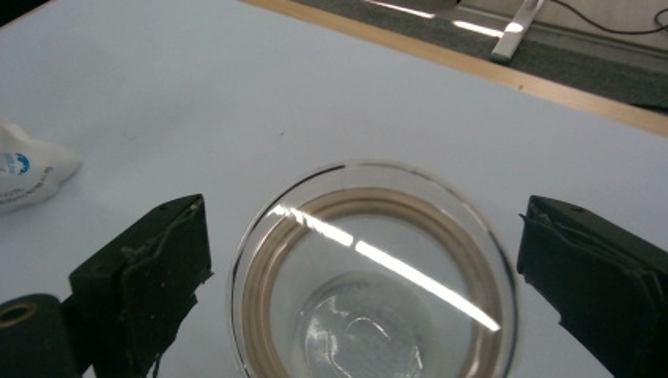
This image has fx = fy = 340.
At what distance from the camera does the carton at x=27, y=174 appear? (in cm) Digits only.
21.2
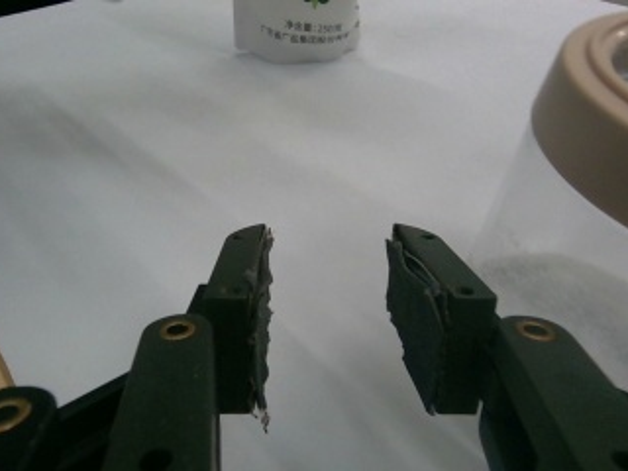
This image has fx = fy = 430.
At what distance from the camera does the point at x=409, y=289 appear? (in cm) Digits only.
8.8
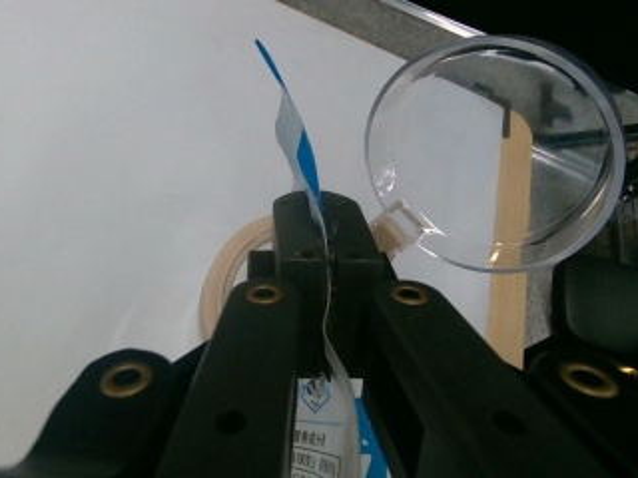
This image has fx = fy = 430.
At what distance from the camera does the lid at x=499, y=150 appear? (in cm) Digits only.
37.3
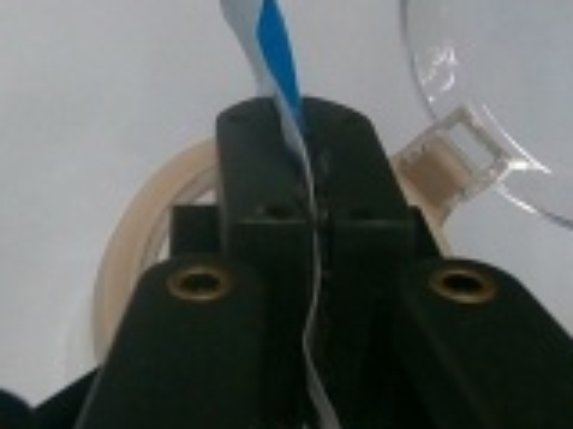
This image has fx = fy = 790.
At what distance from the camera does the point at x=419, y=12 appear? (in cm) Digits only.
15.6
